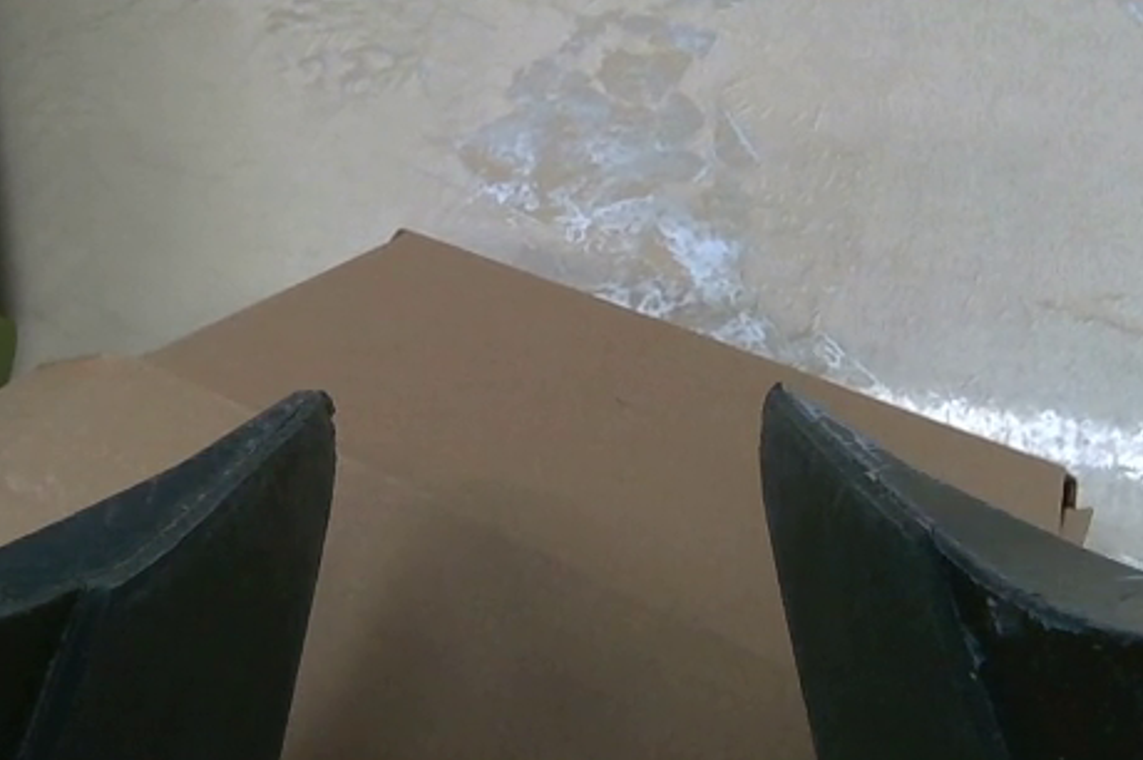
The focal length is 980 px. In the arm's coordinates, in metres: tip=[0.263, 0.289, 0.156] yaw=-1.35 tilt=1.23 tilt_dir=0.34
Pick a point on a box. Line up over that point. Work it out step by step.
Box: at (550, 676)
Going straight down, the gripper lands at: (626, 460)
Gap right in the picture ≈ -0.003 m
Gap up in the picture ≈ -0.038 m
Picture right, in the arm's axes = (cos(yaw), sin(yaw)) = (cos(-1.35), sin(-1.35)) = (0.219, -0.976)
Picture up, in the arm's axes = (-sin(yaw), cos(yaw)) = (0.976, 0.219)
Move = gap right × picture right + gap up × picture up = -0.003 × (0.219, -0.976) + (-0.038) × (0.976, 0.219) = (-0.038, -0.005) m
Target = tip + move = (0.263, 0.289) + (-0.038, -0.005) = (0.225, 0.284) m
Distance to move = √((-0.038)² + (-0.005)²) = 0.038 m
Lined up before the move (within 0.02 m)? 0.038 ≥ 0.02, so no
